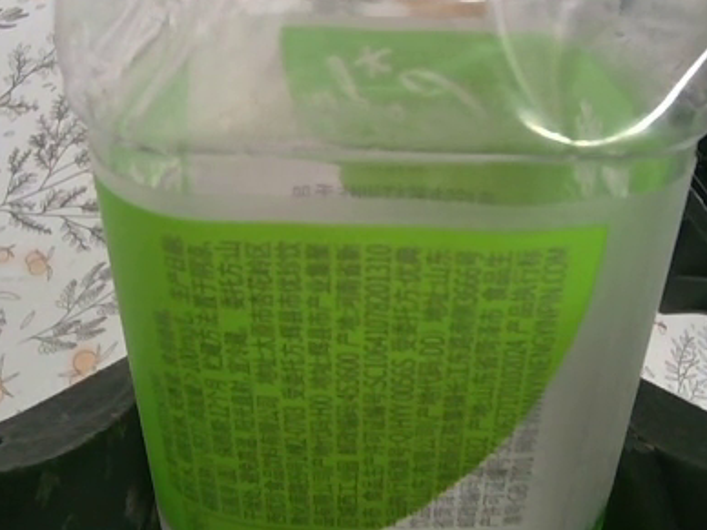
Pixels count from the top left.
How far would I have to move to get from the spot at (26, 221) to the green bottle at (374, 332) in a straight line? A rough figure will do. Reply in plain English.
Straight-line distance, the spot at (26, 221) to the green bottle at (374, 332): 15 inches.

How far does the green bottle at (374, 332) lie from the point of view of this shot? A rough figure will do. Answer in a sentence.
The camera sees the green bottle at (374, 332) at a depth of 2 inches.

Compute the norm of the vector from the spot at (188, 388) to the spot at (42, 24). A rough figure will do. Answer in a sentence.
The 3D distance between the spot at (188, 388) and the spot at (42, 24) comes to 18 inches.

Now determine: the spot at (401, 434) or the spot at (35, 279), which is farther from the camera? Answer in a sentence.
From the camera's viewpoint, the farther of the spot at (401, 434) and the spot at (35, 279) is the spot at (35, 279).

